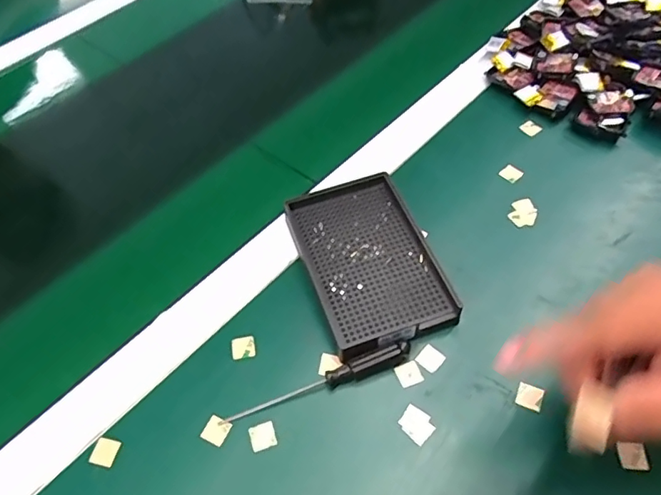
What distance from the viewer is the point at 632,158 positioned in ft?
1.493

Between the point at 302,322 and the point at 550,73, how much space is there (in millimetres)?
340

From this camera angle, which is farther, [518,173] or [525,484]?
[518,173]

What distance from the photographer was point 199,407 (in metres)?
0.346

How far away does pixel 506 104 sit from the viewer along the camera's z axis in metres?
0.495

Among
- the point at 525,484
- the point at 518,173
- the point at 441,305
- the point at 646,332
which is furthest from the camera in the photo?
the point at 518,173

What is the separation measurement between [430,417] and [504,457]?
1.94 inches

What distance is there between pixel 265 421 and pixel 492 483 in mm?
144

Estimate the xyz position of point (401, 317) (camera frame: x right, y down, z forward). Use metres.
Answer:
(0.049, 0.048, 0.362)

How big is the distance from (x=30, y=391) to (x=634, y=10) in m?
0.645

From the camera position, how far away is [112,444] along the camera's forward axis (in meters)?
0.335

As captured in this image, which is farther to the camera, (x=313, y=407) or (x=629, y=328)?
(x=313, y=407)

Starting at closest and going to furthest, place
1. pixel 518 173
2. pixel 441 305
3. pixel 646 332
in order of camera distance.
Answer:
pixel 646 332 < pixel 441 305 < pixel 518 173

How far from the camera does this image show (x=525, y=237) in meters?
0.414

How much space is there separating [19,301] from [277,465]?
2.927 feet

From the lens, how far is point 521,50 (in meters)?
0.535

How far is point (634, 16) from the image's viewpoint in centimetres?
49.7

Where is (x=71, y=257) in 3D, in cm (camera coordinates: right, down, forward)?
(-53.2, 2.0, 106.9)

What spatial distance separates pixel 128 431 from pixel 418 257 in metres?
0.233

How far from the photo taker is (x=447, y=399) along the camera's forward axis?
33.9cm

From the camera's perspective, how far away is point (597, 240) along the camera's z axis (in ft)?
1.340

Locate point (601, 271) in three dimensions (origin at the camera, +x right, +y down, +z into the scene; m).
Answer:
(0.205, 0.018, 0.394)

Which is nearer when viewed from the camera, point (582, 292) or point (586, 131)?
point (582, 292)
